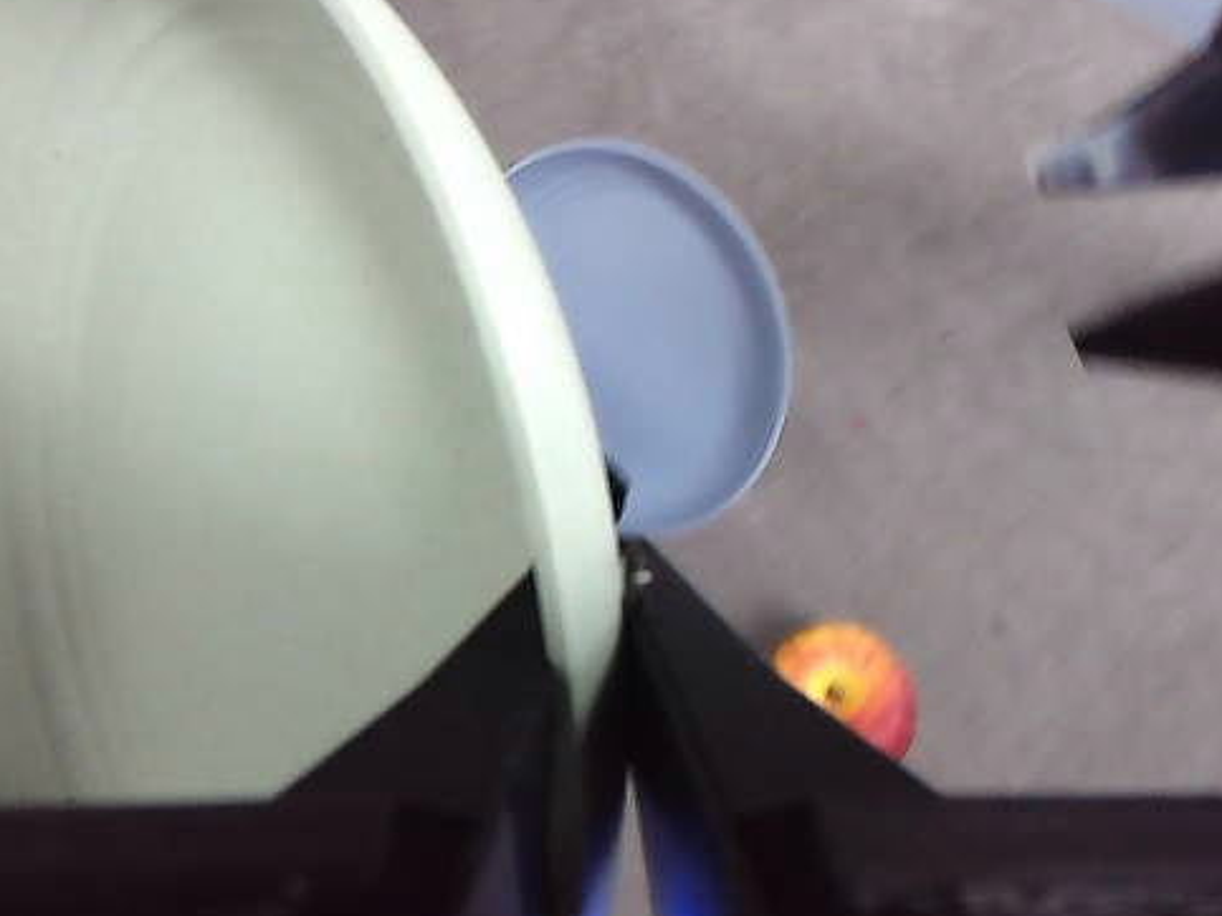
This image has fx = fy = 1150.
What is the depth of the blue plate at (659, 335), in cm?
54.8
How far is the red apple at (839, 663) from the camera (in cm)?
48.6
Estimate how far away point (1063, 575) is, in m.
0.619
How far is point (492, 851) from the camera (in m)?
0.077
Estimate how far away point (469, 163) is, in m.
0.111
